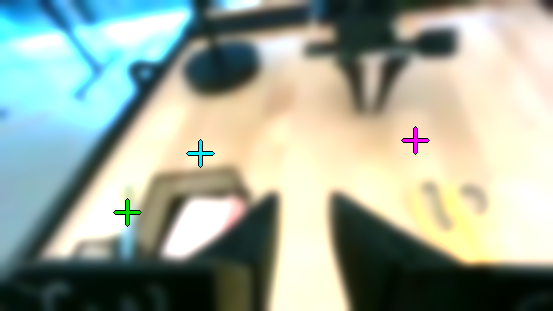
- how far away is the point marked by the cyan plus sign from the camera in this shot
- 413 mm
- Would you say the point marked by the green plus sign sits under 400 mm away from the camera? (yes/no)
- yes
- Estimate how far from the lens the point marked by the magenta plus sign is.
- 350 mm
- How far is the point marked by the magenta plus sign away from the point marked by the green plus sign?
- 324 mm
